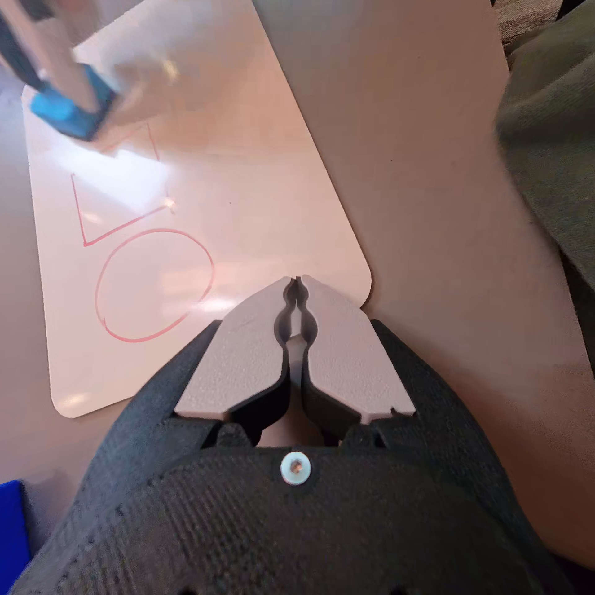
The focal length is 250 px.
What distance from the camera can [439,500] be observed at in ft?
0.15

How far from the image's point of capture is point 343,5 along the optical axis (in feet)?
0.57

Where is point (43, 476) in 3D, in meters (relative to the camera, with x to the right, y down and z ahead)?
(-0.171, 0.120, 0.168)

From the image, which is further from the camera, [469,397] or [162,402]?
[469,397]

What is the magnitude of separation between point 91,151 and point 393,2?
0.818 ft

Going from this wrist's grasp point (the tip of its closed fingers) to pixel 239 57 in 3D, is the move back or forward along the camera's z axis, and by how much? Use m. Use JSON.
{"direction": "forward", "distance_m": 0.042}

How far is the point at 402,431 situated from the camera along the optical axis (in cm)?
6.1

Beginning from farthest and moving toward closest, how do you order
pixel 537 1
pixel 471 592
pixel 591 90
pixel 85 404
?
1. pixel 537 1
2. pixel 85 404
3. pixel 591 90
4. pixel 471 592

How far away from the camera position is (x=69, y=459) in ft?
0.54

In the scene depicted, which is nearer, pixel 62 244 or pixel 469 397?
pixel 469 397

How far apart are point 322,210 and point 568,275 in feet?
0.42

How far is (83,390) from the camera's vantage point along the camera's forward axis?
0.17 m

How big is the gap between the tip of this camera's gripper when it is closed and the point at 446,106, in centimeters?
13.6

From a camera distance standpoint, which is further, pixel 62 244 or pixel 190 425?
pixel 62 244

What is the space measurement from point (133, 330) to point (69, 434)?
0.268 ft

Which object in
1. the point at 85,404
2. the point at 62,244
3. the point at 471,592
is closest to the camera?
the point at 471,592

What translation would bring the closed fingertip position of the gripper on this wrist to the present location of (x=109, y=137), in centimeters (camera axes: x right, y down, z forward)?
(-15.4, -12.2, 6.0)

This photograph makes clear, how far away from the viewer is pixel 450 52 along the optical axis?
15.2 cm

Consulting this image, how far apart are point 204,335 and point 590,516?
0.17 metres

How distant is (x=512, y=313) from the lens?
123 millimetres

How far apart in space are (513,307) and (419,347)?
4.9cm

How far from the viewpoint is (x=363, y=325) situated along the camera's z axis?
93 millimetres

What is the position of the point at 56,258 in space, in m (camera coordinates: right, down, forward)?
(-0.191, -0.031, 0.197)

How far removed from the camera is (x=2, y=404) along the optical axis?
18.6 cm

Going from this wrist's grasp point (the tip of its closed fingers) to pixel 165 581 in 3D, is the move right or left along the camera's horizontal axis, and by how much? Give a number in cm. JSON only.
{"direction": "left", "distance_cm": 1.9}

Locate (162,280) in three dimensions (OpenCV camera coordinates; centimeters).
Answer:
(-9.2, -1.2, 17.1)

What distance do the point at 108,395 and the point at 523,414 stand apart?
0.773 ft
